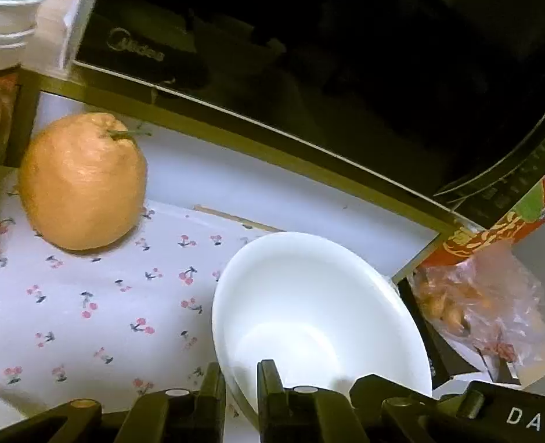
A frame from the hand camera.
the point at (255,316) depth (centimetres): 20.3
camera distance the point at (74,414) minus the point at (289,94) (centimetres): -22.1
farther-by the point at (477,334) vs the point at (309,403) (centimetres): 52.3
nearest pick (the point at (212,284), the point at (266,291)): point at (266,291)
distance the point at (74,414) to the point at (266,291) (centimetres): 13.2
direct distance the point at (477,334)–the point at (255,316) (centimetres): 55.5
